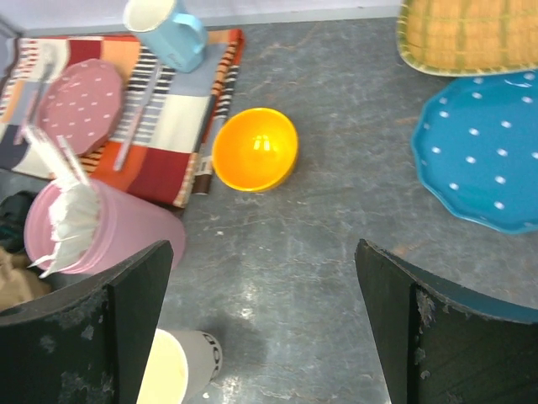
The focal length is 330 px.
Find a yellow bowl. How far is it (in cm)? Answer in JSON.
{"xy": [256, 145], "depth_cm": 44.7}
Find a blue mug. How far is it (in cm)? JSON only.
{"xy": [171, 33], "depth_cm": 46.2}
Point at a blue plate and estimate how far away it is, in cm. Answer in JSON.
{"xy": [475, 138], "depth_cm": 38.1}
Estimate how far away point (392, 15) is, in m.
0.471
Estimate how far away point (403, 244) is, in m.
0.383
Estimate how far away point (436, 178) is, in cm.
38.2
